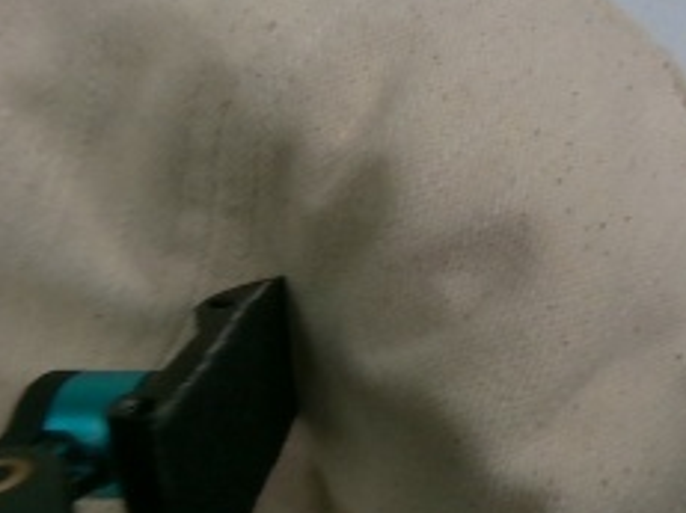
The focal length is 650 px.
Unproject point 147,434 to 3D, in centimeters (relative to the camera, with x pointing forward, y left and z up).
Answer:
(6.4, 1.8, -1.7)

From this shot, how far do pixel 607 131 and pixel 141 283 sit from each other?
0.07 metres

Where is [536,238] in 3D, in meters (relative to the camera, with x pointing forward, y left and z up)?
(0.072, -0.022, 0.002)

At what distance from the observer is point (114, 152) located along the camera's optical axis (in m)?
0.11

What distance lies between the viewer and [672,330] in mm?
69

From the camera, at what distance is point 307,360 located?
0.305ft

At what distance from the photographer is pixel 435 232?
74 millimetres

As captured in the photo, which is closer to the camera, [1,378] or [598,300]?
[598,300]

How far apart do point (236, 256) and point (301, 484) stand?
0.04m

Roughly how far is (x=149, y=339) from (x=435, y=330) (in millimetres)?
47

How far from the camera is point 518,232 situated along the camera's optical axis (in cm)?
7.2

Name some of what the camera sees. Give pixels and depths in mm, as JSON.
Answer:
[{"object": "cream canvas cap", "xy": [449, 306], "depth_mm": 73}]

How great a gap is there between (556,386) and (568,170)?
0.084 ft

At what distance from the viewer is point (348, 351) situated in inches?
3.30

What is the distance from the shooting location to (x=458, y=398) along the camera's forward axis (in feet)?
0.23

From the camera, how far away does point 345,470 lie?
0.09 meters

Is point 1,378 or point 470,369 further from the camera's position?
point 1,378

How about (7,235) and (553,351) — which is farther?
(7,235)
